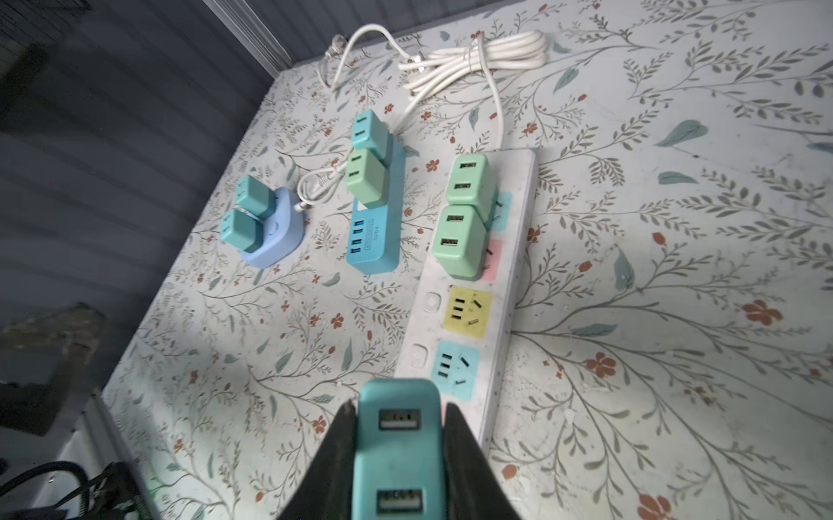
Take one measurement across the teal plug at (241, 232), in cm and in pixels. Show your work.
Physical size: about 4.3 cm
Edge pixels: (234, 246), (250, 215)
Size in pixels = sqrt((250 - 234)^2 + (246 - 215)^2) = 35 px
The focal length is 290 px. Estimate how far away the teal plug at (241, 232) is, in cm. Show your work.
Distance = focal length * physical size / size in pixels = 290 * 4.3 / 35 = 35.6 cm
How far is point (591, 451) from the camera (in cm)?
18.7
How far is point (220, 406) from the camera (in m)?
0.37
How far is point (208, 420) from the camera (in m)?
0.37
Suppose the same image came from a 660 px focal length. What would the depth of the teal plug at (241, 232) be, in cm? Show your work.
Distance = focal length * physical size / size in pixels = 660 * 4.3 / 35 = 81.1 cm
